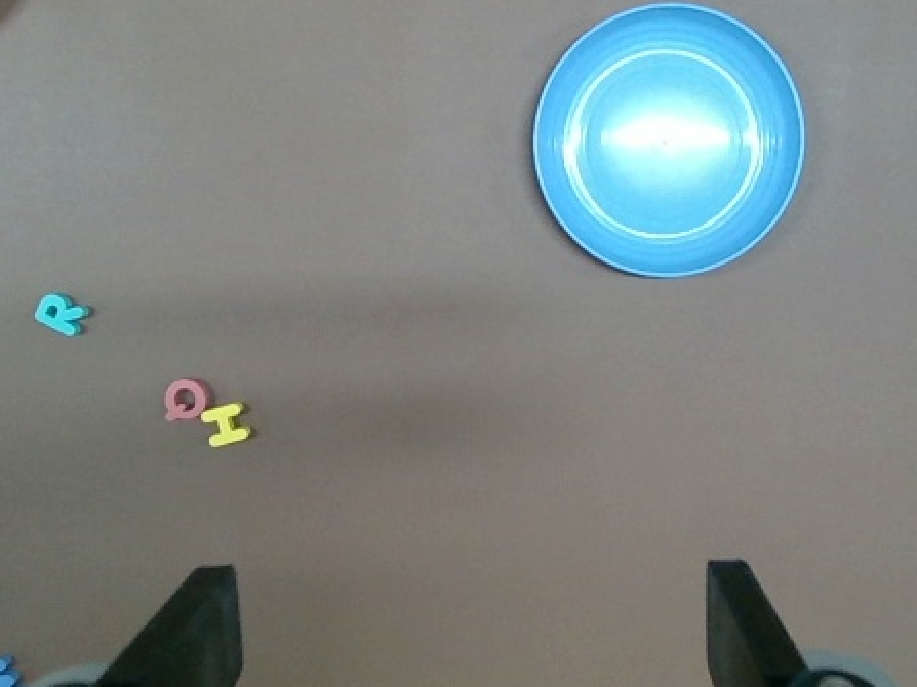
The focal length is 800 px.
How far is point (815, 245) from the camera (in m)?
0.607
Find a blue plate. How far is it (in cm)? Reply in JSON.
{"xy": [671, 132], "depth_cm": 59.5}
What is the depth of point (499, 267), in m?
0.613
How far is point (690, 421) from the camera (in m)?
0.624
